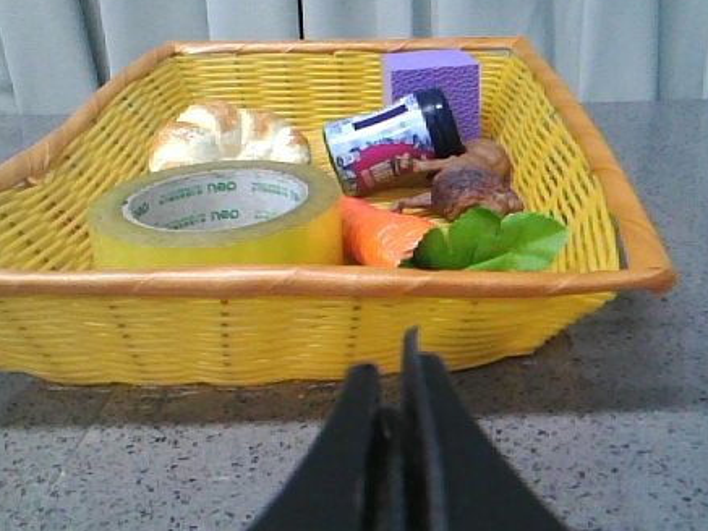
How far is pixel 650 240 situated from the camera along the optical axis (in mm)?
281

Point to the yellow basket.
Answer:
[276,319]

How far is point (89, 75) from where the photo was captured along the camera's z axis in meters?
0.768

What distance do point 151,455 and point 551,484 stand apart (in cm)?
13.6

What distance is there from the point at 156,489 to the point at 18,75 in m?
0.612

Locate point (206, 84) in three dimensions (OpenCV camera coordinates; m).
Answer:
(-0.112, -0.137, 0.604)

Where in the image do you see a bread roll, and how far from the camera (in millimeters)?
(226, 135), 493 millimeters

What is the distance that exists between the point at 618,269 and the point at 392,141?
21.0 cm

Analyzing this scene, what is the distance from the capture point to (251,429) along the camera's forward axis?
298 mm

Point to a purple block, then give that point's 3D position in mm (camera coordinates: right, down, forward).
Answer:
(431, 84), at (51, -118, 513)

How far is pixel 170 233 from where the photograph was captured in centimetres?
32.3

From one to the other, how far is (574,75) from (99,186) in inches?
18.61

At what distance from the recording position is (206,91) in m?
0.605

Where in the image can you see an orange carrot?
(386, 235)

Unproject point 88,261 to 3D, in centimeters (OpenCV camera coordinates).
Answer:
(-13.2, -0.2, 40.5)

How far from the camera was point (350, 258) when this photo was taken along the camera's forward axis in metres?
0.385

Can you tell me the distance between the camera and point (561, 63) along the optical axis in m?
0.742

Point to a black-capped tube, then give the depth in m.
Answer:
(391, 149), 0.469 m

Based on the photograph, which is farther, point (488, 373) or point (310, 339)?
point (488, 373)

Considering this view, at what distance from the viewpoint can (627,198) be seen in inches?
12.28

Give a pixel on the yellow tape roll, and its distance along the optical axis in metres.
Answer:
(217, 216), 0.402 metres

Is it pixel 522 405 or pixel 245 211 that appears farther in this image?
pixel 245 211

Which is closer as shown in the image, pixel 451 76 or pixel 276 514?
pixel 276 514
